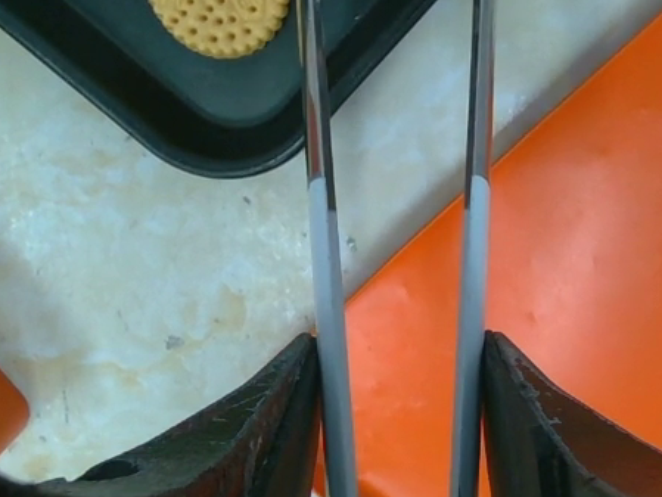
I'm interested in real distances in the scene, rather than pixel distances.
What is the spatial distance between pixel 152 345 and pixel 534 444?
0.713 feet

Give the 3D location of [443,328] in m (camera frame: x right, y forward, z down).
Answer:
(0.047, 0.263, 0.033)

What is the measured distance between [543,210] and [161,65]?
0.154m

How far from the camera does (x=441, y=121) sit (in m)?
0.243

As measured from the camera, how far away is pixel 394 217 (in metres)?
0.254

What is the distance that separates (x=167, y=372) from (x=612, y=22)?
226 millimetres

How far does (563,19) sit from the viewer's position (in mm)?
230

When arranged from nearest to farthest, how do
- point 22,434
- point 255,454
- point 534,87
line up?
point 255,454 < point 534,87 < point 22,434

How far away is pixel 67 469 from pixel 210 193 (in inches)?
5.54

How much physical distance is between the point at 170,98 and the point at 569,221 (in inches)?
6.32

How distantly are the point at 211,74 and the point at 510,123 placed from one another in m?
0.113

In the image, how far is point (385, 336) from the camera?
0.871 feet

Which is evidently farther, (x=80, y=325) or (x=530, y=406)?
(x=80, y=325)

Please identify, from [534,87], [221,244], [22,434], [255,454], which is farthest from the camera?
[22,434]

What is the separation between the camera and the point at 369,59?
0.216 metres

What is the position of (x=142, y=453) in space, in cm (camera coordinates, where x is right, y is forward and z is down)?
(-2.3, 8.4, 2.6)

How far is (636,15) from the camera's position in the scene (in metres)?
0.228

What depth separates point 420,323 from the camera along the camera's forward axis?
26.3 centimetres

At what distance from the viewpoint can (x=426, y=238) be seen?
0.827 feet

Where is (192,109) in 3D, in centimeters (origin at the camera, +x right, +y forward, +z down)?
(-5.0, 24.4, -5.1)

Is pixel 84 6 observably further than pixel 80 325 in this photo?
No

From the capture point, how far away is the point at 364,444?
0.918ft

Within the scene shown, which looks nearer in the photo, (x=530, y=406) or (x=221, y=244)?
(x=530, y=406)
